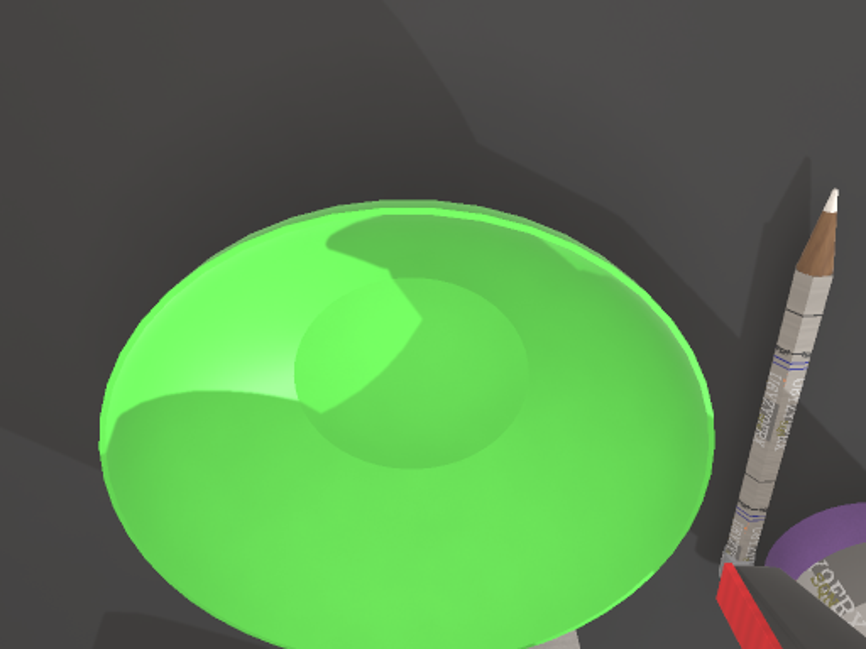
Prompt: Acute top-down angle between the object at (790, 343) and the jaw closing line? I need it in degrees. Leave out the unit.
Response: 86

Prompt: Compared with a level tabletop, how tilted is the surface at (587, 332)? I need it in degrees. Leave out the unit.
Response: 43

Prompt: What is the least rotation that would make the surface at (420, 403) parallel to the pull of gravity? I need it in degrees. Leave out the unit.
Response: 90

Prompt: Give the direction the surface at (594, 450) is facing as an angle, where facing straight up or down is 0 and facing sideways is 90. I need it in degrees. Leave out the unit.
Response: 44

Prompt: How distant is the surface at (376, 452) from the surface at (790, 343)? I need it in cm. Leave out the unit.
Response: 11.9

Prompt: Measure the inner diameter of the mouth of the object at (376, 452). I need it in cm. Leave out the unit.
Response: 13.3

